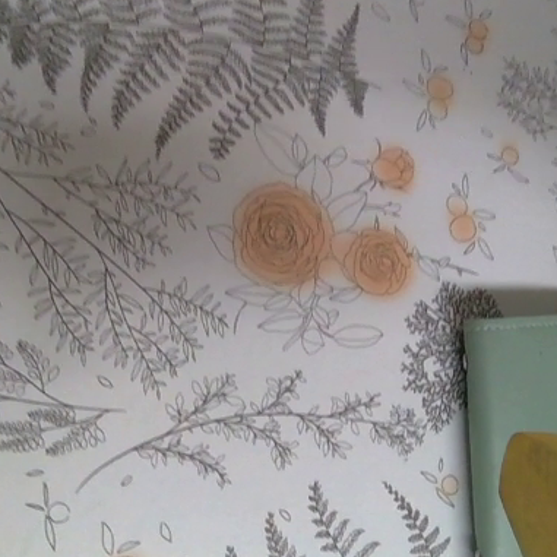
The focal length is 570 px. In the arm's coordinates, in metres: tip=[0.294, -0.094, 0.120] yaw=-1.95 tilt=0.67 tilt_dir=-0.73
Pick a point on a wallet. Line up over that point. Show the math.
Wallet: pixel (543, 373)
Going straight down, the gripper lands at: (136, 407)
Error right in the image ~ 0.152 m
Error up in the image ~ 0.009 m
Image right, in the arm's axes = (cos(yaw), sin(yaw)) = (cos(-1.95), sin(-1.95)) = (-0.370, -0.929)
Image up, in the arm's axes = (-sin(yaw), cos(yaw)) = (0.929, -0.370)
Move = error right * image right + error up * image up = 0.152 * (-0.370, -0.929) + 0.009 * (0.929, -0.370) = (-0.048, -0.145) m
Goal = tip + move = (0.294, -0.094) + (-0.048, -0.145) = (0.246, -0.239) m
Length of the move = sqrt((-0.048)**2 + (-0.145)**2) = 0.153 m
Lined up before moving (within 0.02 m)? 0.153 >= 0.02, so no
